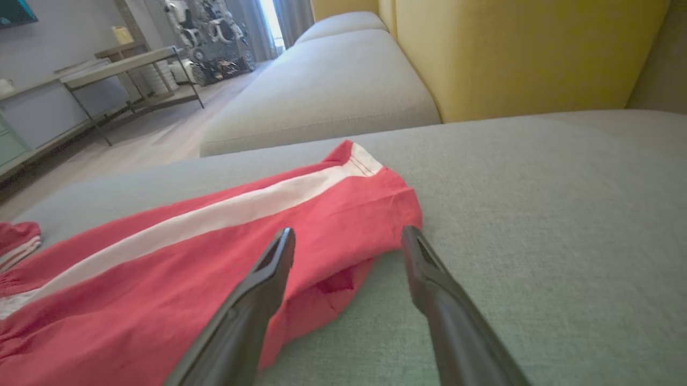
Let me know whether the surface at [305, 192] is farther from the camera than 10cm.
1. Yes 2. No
1. Yes
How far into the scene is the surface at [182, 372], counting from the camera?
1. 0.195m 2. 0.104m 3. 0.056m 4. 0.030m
3. 0.056m
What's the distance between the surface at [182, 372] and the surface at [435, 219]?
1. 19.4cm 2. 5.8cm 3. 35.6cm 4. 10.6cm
1. 19.4cm
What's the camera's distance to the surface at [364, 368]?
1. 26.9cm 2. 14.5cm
2. 14.5cm
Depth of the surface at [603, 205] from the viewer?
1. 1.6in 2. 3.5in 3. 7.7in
3. 7.7in
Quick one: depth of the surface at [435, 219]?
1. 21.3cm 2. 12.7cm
1. 21.3cm
